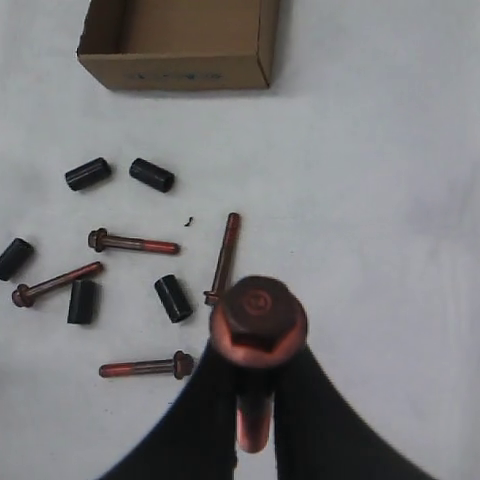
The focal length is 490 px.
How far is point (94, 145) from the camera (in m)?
0.429
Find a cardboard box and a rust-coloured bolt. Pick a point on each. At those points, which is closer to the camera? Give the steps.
Cardboard box: at (138, 44), depth ≈ 44.1 cm
Rust-coloured bolt: at (100, 240), depth ≈ 39.5 cm
Depths: 39.5 < 44.1
Closer: rust-coloured bolt
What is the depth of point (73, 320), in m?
0.379
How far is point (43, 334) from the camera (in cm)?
39.8
